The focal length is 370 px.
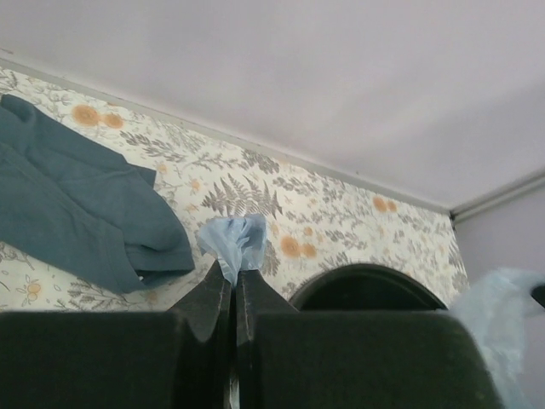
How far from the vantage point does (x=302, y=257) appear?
2.089 feet

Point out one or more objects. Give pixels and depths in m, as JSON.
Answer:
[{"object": "dark slate-blue cloth", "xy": [32, 192], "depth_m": 0.400}]

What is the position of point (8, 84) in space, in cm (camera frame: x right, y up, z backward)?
(-37.2, 16.9, -48.3)

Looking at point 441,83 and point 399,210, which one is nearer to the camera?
point 441,83

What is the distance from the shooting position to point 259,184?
659mm

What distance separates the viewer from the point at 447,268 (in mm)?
857

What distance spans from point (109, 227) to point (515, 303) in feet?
1.439

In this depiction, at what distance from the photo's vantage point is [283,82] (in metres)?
0.583

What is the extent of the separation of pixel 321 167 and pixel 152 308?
45.8cm

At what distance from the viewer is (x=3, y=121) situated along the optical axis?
41.4cm

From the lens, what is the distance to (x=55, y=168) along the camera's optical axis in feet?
1.434

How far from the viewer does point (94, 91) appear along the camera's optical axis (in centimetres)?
55.4

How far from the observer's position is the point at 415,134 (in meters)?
0.719

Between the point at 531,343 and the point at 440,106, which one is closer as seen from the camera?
the point at 440,106

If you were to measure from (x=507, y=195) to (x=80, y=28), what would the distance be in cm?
95.3

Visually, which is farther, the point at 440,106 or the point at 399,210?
the point at 399,210

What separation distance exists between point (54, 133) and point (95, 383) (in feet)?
1.764

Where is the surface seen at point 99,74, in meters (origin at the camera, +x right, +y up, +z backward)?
(-0.266, 0.199, -0.540)
